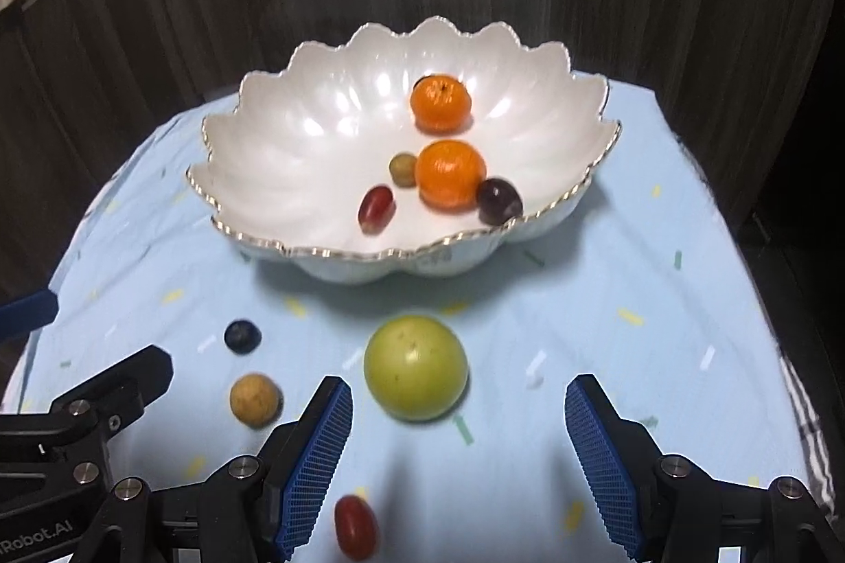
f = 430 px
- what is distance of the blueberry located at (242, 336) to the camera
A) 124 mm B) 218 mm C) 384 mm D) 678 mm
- B
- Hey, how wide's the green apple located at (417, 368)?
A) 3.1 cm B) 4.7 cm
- B
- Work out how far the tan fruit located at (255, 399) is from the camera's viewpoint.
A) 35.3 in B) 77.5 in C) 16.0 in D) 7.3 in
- D
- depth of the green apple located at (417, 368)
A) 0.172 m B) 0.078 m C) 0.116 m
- A
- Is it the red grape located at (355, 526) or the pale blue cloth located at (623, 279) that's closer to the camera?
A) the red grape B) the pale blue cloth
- A
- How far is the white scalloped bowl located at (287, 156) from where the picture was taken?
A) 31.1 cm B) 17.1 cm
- A
